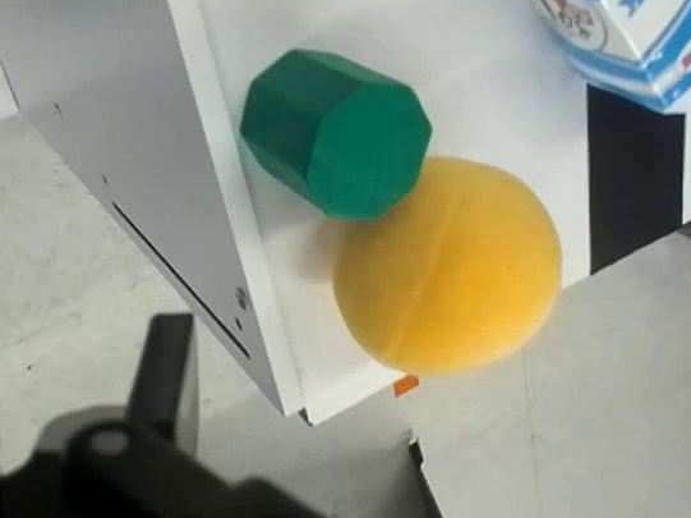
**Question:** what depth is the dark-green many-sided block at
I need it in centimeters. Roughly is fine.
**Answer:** 24 cm

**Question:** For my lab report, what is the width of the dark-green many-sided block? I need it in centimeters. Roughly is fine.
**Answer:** 5 cm

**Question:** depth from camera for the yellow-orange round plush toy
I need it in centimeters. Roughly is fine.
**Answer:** 27 cm

